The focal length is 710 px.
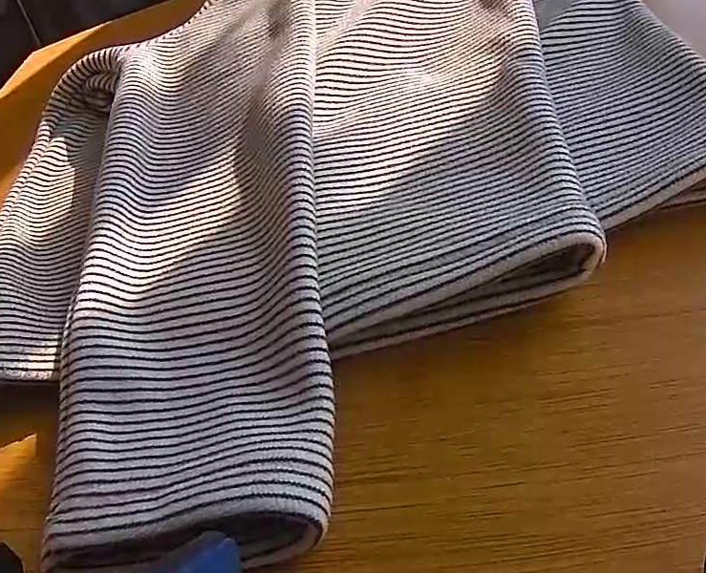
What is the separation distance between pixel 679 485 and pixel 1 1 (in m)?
2.588

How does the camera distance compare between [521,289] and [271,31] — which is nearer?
[521,289]

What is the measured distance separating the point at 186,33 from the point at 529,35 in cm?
18.8

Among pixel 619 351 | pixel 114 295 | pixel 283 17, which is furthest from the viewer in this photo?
pixel 283 17

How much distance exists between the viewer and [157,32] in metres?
0.479

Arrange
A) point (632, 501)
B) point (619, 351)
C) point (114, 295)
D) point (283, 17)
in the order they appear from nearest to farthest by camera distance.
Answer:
1. point (632, 501)
2. point (619, 351)
3. point (114, 295)
4. point (283, 17)

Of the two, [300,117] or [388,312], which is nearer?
[388,312]

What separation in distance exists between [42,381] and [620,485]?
0.615 feet

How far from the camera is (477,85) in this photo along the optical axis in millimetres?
272

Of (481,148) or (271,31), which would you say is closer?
(481,148)

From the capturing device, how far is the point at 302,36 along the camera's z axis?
30.0cm

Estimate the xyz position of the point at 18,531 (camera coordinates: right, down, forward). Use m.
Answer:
(-0.109, 0.073, 0.199)

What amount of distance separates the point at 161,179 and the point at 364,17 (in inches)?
4.71

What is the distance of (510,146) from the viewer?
0.236 meters

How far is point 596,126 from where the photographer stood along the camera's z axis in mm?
243

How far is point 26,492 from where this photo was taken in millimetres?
210

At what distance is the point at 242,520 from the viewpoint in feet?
0.517

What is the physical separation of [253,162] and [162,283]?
0.058m

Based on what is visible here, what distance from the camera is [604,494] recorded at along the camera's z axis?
0.510 feet

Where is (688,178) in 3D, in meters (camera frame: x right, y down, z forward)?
(0.102, -0.036, 0.201)

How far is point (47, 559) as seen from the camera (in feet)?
0.567

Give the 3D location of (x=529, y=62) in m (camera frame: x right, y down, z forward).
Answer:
(0.066, -0.089, 0.262)
